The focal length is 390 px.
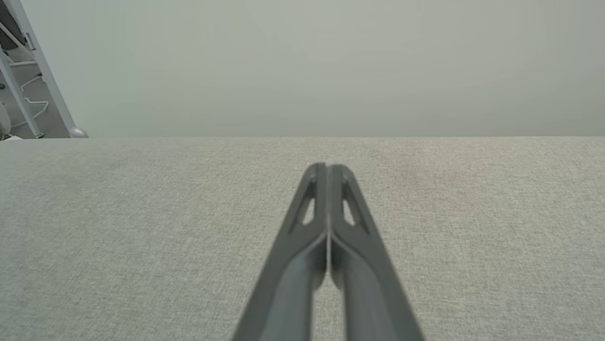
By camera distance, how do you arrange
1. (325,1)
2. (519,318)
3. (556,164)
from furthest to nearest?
(325,1)
(556,164)
(519,318)

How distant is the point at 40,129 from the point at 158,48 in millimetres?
1061

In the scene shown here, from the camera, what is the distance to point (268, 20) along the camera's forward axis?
1.700 feet

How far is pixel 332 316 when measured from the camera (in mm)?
236

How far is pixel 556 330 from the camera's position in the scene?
0.692 feet

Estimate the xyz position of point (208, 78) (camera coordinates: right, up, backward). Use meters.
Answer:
(-0.144, 0.141, -0.583)

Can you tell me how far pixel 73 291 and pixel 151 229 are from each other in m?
0.066

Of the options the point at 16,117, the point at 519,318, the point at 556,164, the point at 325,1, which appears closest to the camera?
the point at 519,318

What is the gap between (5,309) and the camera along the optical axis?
0.265 metres

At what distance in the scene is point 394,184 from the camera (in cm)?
33.3

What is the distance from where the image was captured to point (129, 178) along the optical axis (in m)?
0.384

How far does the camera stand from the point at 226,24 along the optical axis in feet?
1.746

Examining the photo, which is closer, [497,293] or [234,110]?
[497,293]

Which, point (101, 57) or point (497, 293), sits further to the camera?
point (101, 57)

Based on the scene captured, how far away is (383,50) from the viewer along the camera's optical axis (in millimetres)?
509

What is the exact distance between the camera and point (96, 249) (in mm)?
302

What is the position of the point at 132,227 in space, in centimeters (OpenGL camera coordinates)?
(-13.8, -4.6, -32.1)

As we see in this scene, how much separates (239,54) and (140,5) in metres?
0.159

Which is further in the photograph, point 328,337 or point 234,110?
point 234,110

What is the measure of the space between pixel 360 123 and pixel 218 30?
0.811ft

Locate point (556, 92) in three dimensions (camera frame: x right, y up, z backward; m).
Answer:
(0.346, 0.105, -0.500)

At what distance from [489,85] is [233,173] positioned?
1.215 ft

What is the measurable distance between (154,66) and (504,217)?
1.723ft
